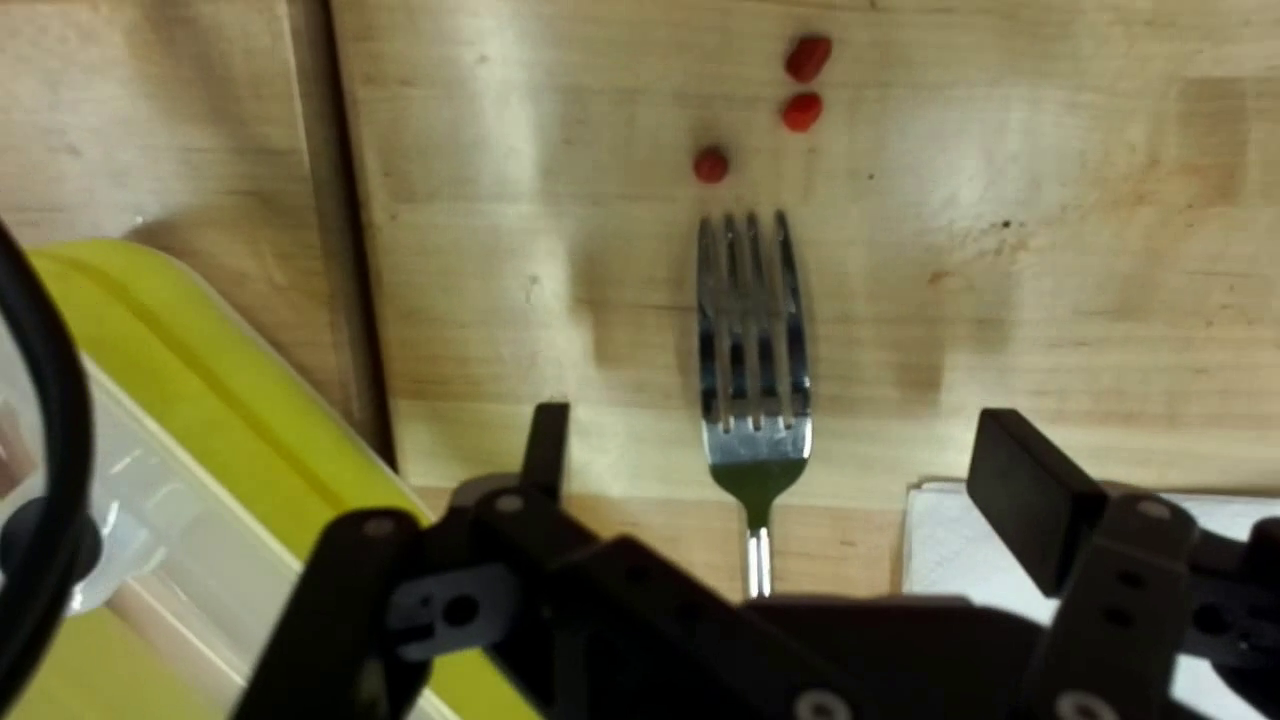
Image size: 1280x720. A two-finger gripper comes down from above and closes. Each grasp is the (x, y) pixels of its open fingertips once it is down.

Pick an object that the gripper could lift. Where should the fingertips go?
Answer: [[660, 412], [852, 402]]

